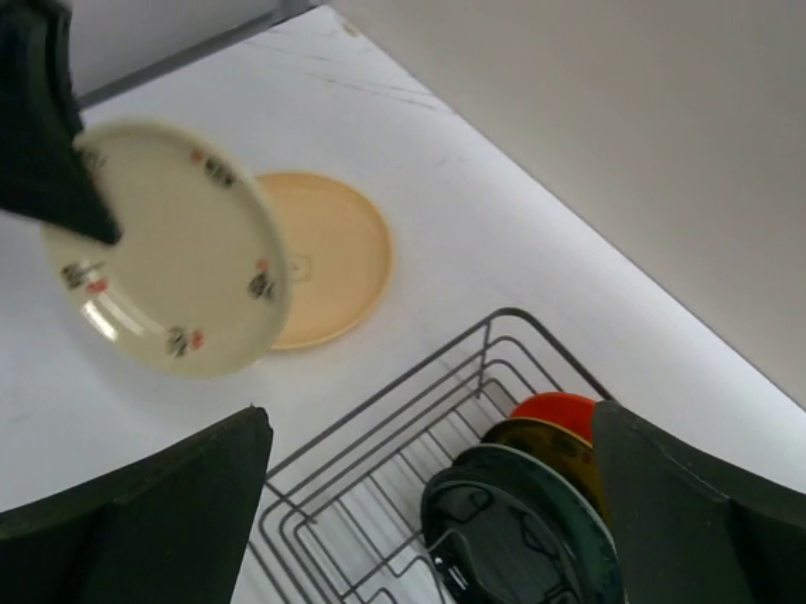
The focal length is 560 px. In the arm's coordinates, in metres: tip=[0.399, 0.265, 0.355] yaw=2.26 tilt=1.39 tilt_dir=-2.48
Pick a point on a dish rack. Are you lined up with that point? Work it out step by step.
Dish rack: at (338, 548)
Where the gripper would land if it went straight down: (389, 573)
Gap right in the image ≈ -0.041 m
Gap up in the image ≈ 0.019 m
Image right, in the arm's axes = (cos(yaw), sin(yaw)) = (cos(2.26), sin(2.26)) = (-0.636, 0.772)
Image up, in the arm's axes = (-sin(yaw), cos(yaw)) = (-0.772, -0.636)
Move = gap right × image right + gap up × image up = -0.041 × (-0.636, 0.772) + 0.019 × (-0.772, -0.636) = (0.011, -0.044) m
New position = tip + move = (0.399, 0.265) + (0.011, -0.044) = (0.410, 0.221) m
Distance to move = √(0.011² + (-0.044)²) = 0.045 m
Lined up (within 0.02 m)? 0.045 ≥ 0.02, so no
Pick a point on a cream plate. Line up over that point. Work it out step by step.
Cream plate: at (187, 296)
Where the gripper would land if it went straight down: (389, 573)
Gap right in the image ≈ -0.135 m
Gap up in the image ≈ 0.137 m
Image right, in the arm's axes = (cos(yaw), sin(yaw)) = (cos(2.26), sin(2.26)) = (-0.636, 0.772)
Image up, in the arm's axes = (-sin(yaw), cos(yaw)) = (-0.772, -0.636)
Move = gap right × image right + gap up × image up = -0.135 × (-0.636, 0.772) + 0.137 × (-0.772, -0.636) = (-0.020, -0.191) m
New position = tip + move = (0.399, 0.265) + (-0.020, -0.191) = (0.379, 0.074) m
Distance to move = √((-0.020)² + (-0.191)²) = 0.192 m
Already lined up (within 0.02 m)? 0.192 ≥ 0.02, so no
